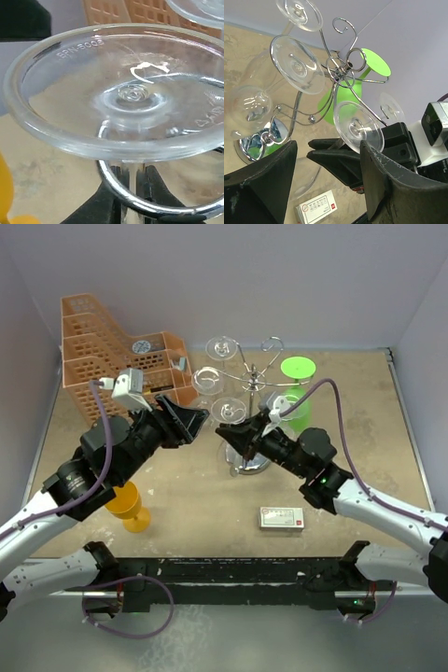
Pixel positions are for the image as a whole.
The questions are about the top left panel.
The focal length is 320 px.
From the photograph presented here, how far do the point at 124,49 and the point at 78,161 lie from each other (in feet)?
1.52

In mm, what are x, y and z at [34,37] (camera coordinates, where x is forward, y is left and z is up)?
(152, 35, 34)

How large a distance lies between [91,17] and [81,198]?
0.27m

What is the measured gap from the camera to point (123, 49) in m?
0.11

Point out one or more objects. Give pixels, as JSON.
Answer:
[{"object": "clear wine glass", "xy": [131, 91]}, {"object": "rack", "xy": [185, 211]}]

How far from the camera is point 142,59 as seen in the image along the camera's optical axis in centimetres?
10.3

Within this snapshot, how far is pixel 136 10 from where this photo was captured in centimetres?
51.9

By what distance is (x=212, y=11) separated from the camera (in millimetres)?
141

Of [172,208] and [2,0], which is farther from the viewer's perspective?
[2,0]

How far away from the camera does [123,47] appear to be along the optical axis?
10.7cm

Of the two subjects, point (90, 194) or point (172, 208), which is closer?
point (172, 208)

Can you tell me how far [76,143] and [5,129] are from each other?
2.067 feet

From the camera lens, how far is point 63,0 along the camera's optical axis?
2.234 feet

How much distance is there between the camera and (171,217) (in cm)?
8.3

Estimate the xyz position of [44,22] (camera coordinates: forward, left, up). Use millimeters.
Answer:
(151, 30, 40)

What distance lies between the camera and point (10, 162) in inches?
22.98

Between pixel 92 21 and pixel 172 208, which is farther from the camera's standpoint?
pixel 92 21

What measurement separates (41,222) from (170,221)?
0.43 m
